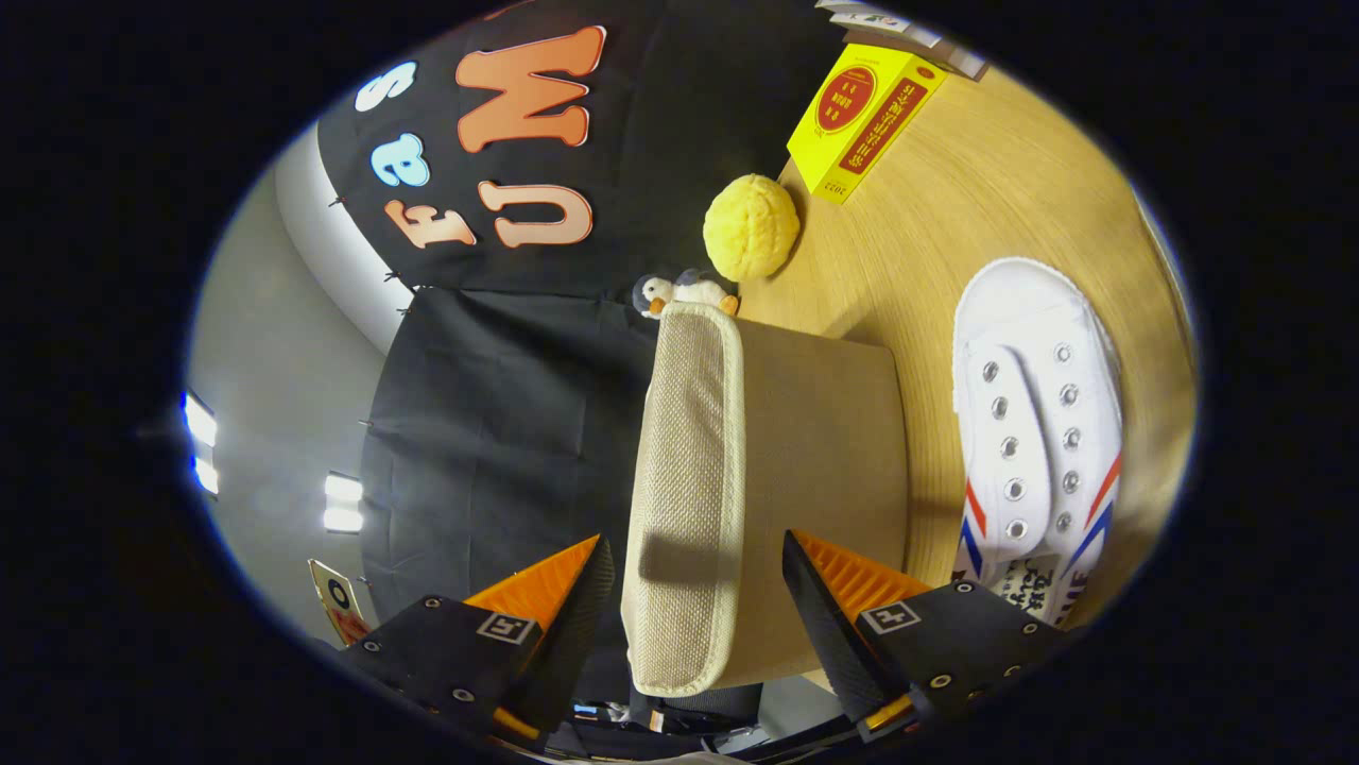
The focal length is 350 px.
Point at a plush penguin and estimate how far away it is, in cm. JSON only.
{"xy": [691, 288], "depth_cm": 64.1}
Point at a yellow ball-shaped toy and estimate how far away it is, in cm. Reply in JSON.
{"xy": [752, 224], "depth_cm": 38.0}
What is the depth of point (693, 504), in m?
0.143
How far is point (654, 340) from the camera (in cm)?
118.1
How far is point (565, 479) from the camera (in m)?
1.035
